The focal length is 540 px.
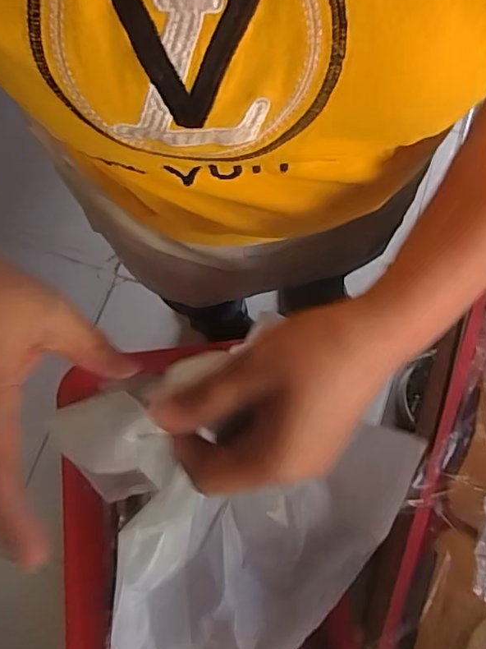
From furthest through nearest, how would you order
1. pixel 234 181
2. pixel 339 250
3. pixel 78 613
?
pixel 78 613, pixel 339 250, pixel 234 181

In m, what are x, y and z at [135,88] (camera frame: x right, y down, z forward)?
(-0.039, -0.085, 0.193)

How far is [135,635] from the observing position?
13.76 inches

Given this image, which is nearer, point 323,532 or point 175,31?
point 175,31

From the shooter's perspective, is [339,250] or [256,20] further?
[339,250]

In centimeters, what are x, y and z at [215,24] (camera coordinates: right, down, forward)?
(-0.9, -9.9, 17.6)

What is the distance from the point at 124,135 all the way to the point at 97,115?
0.52 inches

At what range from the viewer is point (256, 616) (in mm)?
373

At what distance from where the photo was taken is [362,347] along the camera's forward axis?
231 millimetres

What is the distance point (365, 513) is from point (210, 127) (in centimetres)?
30.6

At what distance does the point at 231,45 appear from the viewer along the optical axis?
0.180m

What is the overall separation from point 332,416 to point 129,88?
15.4 centimetres

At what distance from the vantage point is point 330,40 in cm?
17.7

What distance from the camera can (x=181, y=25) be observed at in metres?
0.177

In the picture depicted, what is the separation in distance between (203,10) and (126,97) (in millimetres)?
42

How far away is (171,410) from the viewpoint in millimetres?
254

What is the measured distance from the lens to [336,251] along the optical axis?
24.59 inches

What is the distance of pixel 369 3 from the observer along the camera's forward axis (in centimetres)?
16.6

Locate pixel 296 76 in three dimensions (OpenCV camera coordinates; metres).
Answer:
(0.019, -0.088, 0.189)

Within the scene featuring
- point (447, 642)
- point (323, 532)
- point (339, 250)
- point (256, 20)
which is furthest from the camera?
point (339, 250)

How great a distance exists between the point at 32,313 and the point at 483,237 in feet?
0.728

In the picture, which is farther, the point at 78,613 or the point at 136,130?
the point at 78,613

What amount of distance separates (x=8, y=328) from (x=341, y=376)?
0.165 metres
